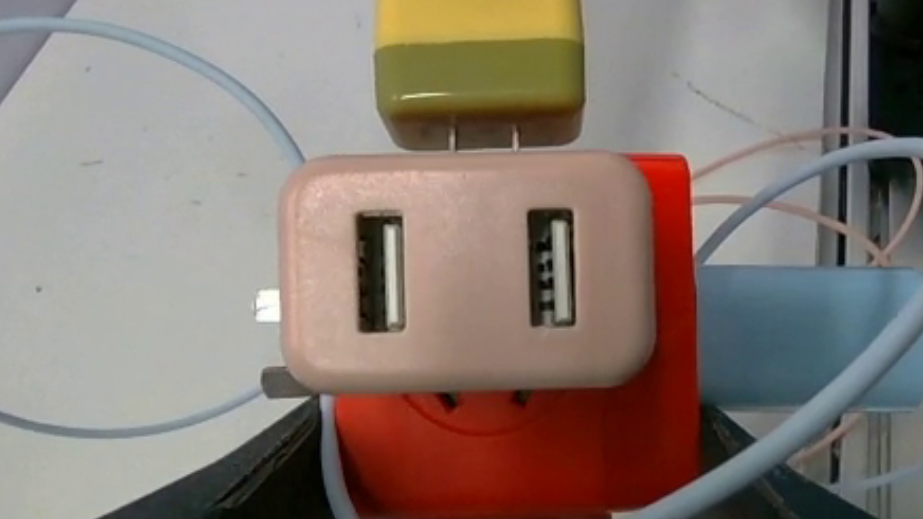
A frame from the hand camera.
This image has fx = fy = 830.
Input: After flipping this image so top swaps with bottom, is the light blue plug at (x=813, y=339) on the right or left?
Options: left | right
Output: right
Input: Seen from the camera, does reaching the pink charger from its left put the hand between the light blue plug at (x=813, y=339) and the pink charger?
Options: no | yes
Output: no
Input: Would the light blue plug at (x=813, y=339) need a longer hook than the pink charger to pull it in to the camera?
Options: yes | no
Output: yes
